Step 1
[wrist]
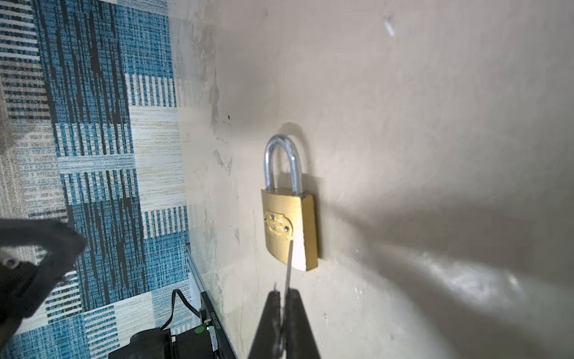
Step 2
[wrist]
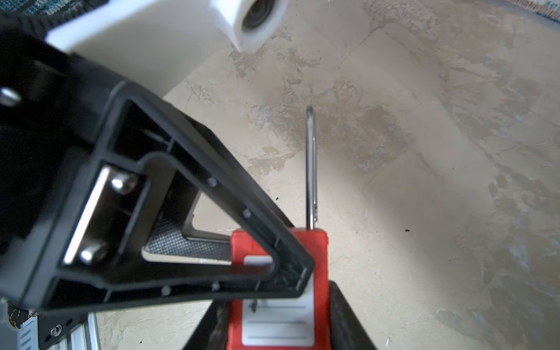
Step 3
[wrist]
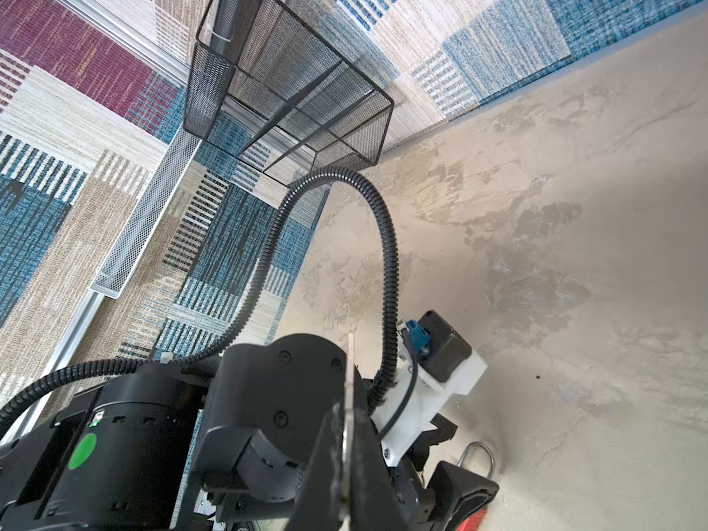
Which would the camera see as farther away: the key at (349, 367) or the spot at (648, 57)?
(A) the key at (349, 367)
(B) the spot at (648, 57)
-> (B) the spot at (648, 57)
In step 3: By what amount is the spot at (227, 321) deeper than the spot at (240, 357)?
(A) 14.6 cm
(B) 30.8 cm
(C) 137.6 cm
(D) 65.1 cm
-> (D) 65.1 cm
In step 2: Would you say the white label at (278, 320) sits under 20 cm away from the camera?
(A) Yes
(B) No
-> (A) Yes
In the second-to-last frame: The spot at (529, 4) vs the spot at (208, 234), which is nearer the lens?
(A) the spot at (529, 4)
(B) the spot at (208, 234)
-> (B) the spot at (208, 234)
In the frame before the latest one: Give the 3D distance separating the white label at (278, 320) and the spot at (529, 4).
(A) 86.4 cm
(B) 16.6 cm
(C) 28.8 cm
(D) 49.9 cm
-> (D) 49.9 cm
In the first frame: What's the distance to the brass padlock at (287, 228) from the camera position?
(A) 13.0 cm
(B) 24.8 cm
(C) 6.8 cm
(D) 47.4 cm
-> (A) 13.0 cm
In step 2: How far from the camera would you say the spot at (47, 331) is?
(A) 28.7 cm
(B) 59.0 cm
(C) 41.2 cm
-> (A) 28.7 cm
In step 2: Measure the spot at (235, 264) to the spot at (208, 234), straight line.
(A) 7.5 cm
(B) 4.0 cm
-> (B) 4.0 cm
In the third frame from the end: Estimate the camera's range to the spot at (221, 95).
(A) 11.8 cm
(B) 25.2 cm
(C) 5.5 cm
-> (B) 25.2 cm
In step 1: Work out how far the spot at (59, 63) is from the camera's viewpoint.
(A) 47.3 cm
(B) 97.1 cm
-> (A) 47.3 cm
